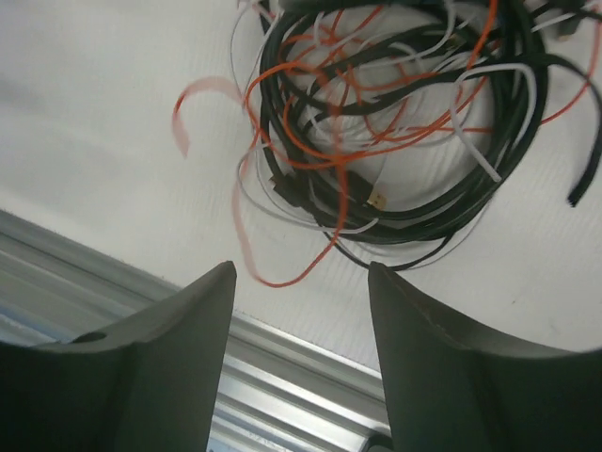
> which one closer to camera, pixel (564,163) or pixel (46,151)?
Pixel (564,163).
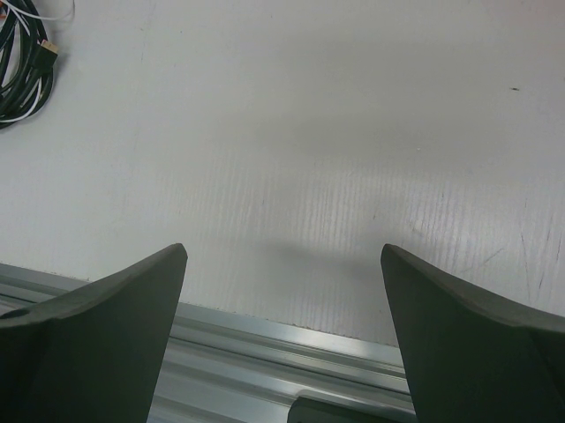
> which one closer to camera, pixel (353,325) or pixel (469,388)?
Pixel (469,388).
